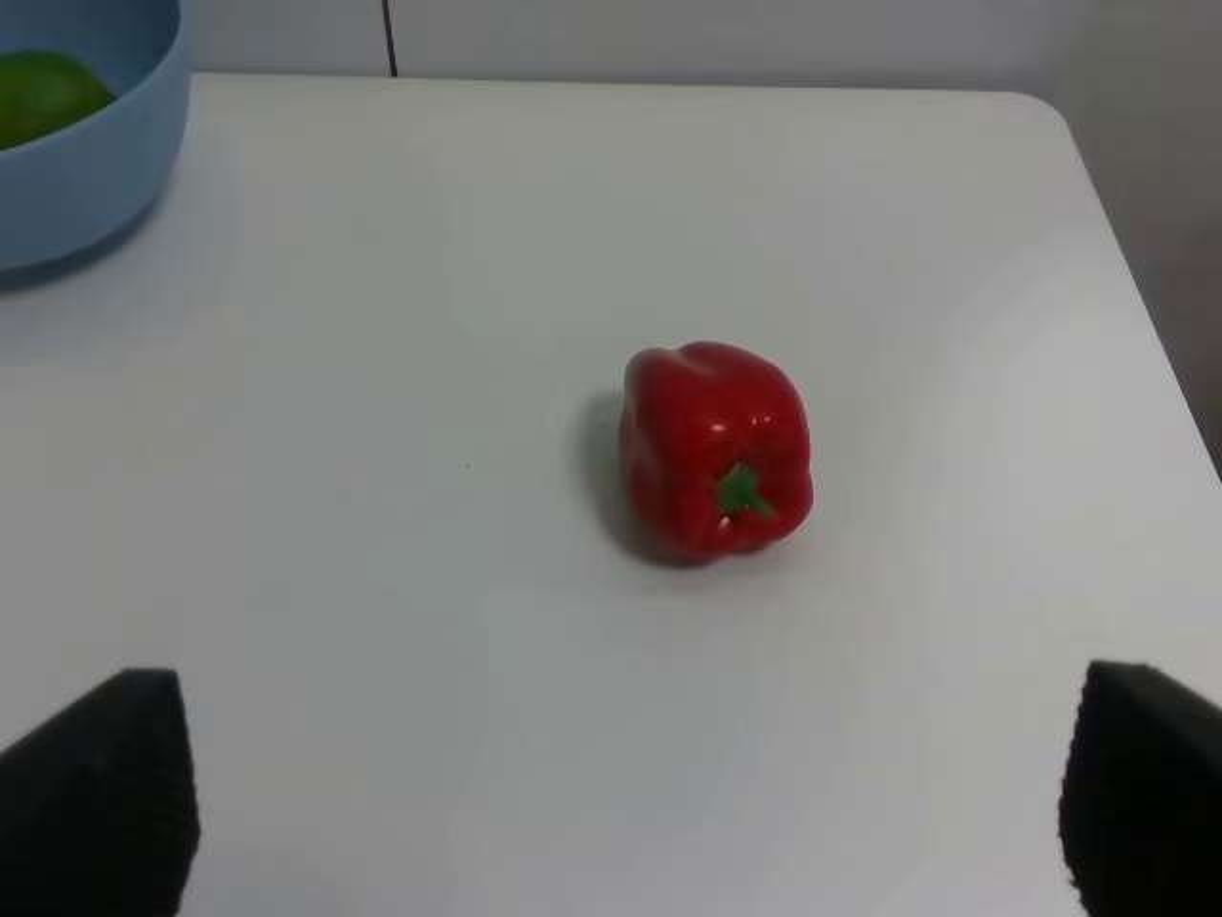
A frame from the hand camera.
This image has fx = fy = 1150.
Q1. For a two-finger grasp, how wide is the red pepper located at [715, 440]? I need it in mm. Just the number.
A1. 72

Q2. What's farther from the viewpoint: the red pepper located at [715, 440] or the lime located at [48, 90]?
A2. lime

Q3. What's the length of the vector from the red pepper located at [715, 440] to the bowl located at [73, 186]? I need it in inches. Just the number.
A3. 11.4

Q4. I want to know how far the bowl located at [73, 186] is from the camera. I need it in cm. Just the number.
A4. 48.5

